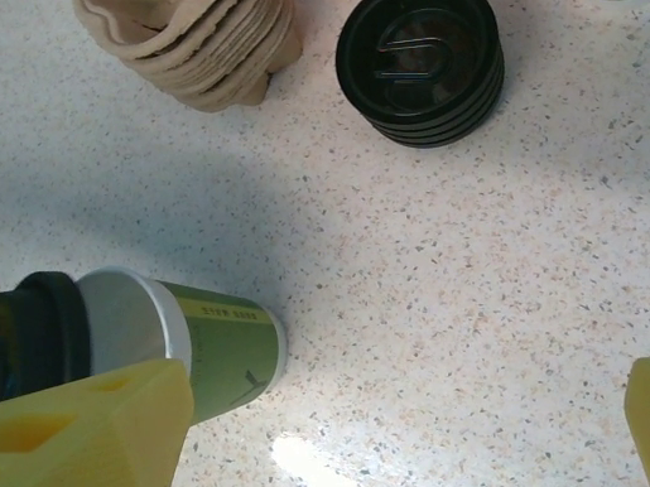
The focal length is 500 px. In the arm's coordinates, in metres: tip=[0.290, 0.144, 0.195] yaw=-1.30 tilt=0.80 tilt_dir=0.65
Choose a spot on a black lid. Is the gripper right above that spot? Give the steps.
Black lid: at (418, 52)
Where the gripper would land: (533, 352)
Gap right in the image ≈ -0.046 m
Gap up in the image ≈ 0.164 m
Image right, in the arm's axes = (cos(yaw), sin(yaw)) = (cos(-1.30), sin(-1.30)) = (0.267, -0.964)
Image up, in the arm's axes = (-sin(yaw), cos(yaw)) = (0.964, 0.267)
Move = gap right * image right + gap up * image up = -0.046 * (0.267, -0.964) + 0.164 * (0.964, 0.267) = (0.146, 0.088) m
Goal = tip + move = (0.290, 0.144) + (0.146, 0.088) = (0.436, 0.232) m
Length of the move = sqrt(0.146^2 + 0.088^2) = 0.170 m
Lined up (within 0.02 m)? 0.170 >= 0.02, so no
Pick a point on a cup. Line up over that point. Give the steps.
Cup: at (227, 340)
Where the gripper would land: (533, 352)
Gap right in the image ≈ -0.146 m
Gap up in the image ≈ 0.008 m
Image right, in the arm's axes = (cos(yaw), sin(yaw)) = (cos(-1.30), sin(-1.30)) = (0.267, -0.964)
Image up, in the arm's axes = (-sin(yaw), cos(yaw)) = (0.964, 0.267)
Move = gap right * image right + gap up * image up = -0.146 * (0.267, -0.964) + 0.008 * (0.964, 0.267) = (-0.031, 0.143) m
Goal = tip + move = (0.290, 0.144) + (-0.031, 0.143) = (0.259, 0.287) m
Length of the move = sqrt((-0.031)^2 + 0.143^2) = 0.146 m
Lined up already (within 0.02 m)? 0.146 >= 0.02, so no
